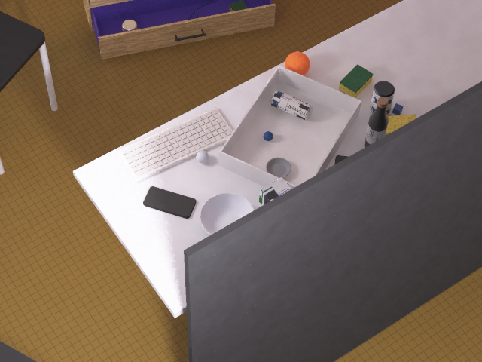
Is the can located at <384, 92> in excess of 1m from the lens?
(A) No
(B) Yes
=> (B) Yes
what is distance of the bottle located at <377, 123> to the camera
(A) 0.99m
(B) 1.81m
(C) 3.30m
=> (C) 3.30m
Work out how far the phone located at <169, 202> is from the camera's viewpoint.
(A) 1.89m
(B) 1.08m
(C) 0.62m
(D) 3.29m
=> (D) 3.29m
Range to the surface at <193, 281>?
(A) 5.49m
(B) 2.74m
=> (B) 2.74m
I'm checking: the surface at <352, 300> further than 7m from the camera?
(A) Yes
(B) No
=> (B) No
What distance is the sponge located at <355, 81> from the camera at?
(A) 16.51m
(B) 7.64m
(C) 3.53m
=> (C) 3.53m
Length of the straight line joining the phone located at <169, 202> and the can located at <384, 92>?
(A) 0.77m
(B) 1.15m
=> (A) 0.77m
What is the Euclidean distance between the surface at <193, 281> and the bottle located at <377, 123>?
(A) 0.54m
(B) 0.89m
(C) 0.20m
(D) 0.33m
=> (B) 0.89m
